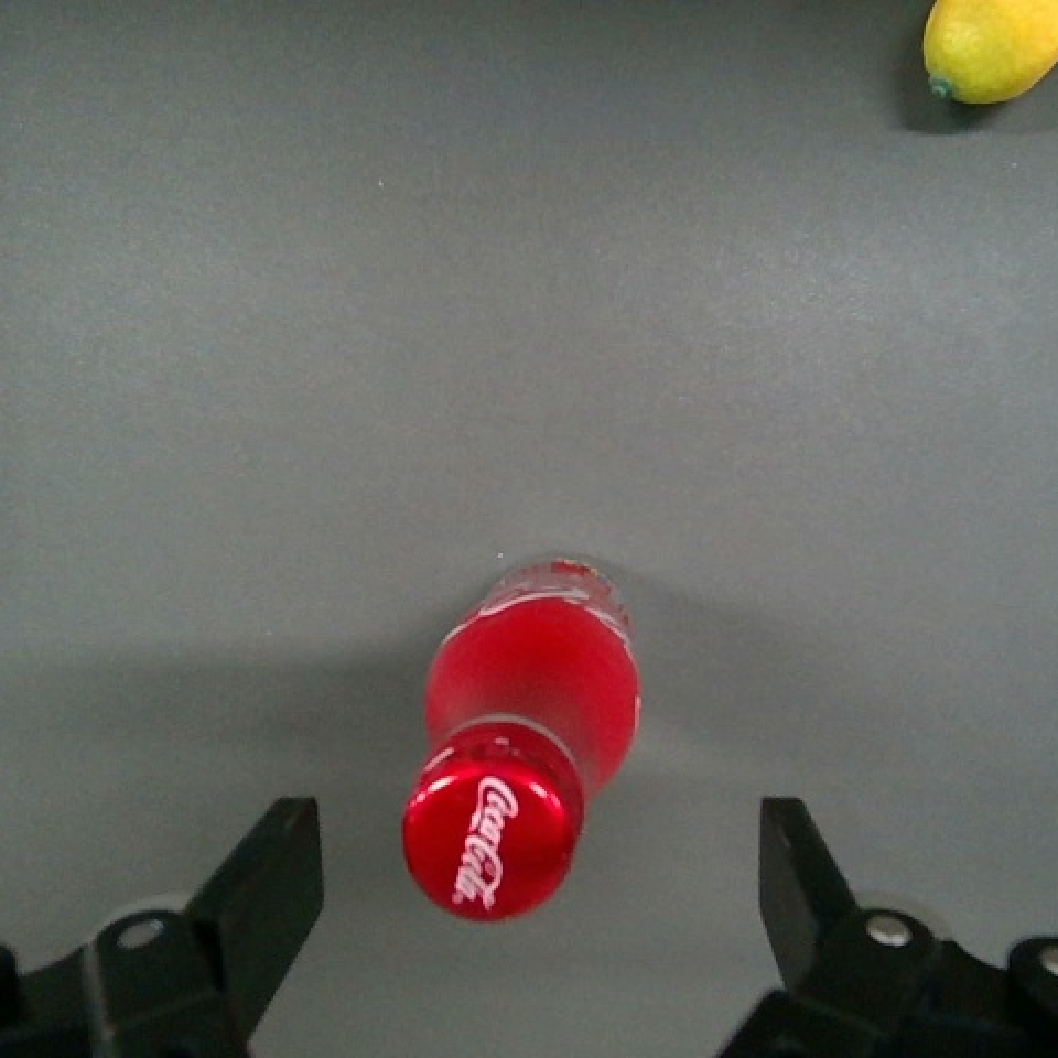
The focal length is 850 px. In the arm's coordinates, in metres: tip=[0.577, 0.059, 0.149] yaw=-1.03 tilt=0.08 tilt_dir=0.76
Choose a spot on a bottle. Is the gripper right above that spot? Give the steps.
Bottle: pixel (530, 704)
Spot straight below the gripper: (530, 821)
Gap right in the image ≈ 0.001 m
Gap up in the image ≈ 0.024 m
Image right, in the arm's axes = (cos(yaw), sin(yaw)) = (cos(-1.03), sin(-1.03)) = (0.515, -0.857)
Image up, in the arm's axes = (-sin(yaw), cos(yaw)) = (0.857, 0.515)
Move = gap right × image right + gap up × image up = 0.001 × (0.515, -0.857) + 0.024 × (0.857, 0.515) = (0.021, 0.012) m
Goal = tip + move = (0.577, 0.059) + (0.021, 0.012) = (0.598, 0.071) m
Distance to move = √(0.021² + 0.012²) = 0.024 m
Lined up (within 0.02 m)? 0.024 ≥ 0.02, so no
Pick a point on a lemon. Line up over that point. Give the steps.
Lemon: pixel (1015, 40)
Spot straight below the gripper: (530, 821)
Gap right in the image ≈ 0.143 m
Gap up in the image ≈ 0.195 m
Image right, in the arm's axes = (cos(yaw), sin(yaw)) = (cos(-1.03), sin(-1.03)) = (0.515, -0.857)
Image up, in the arm's axes = (-sin(yaw), cos(yaw)) = (0.857, 0.515)
Move = gap right × image right + gap up × image up = 0.143 × (0.515, -0.857) + 0.195 × (0.857, 0.515) = (0.241, -0.022) m
Goal = tip + move = (0.577, 0.059) + (0.241, -0.022) = (0.818, 0.037) m
Distance to move = √(0.241² + (-0.022)²) = 0.242 m
Already lined up (within 0.02 m)? 0.242 ≥ 0.02, so no
